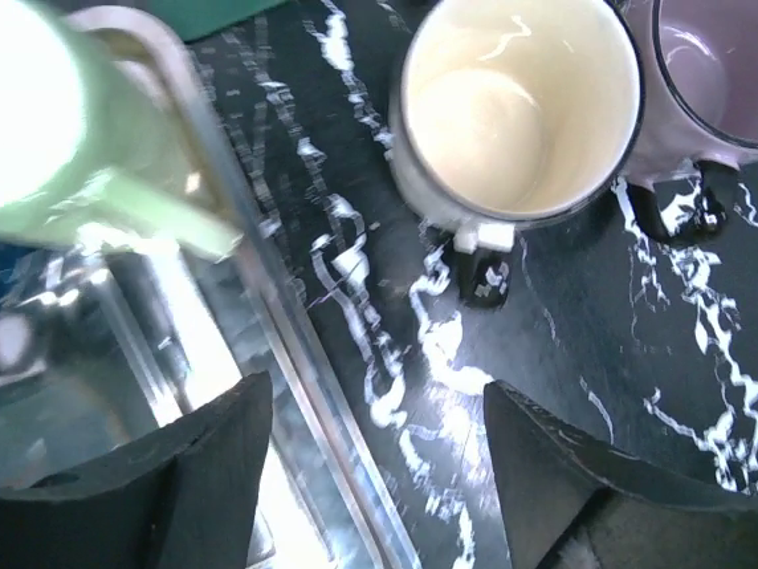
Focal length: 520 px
**Question:** If the wrist camera were aimed at the cream mug at pixel 516,100, which way should it pan to aim at the lilac mug at pixel 722,60, left or right?
**Answer:** Right

**Question:** If the arm adds an item to the left end of the row formed by the cream mug at pixel 516,100 and the lilac mug at pixel 722,60, which one does it go next to, the lilac mug at pixel 722,60 or the cream mug at pixel 516,100?
**Answer:** The cream mug

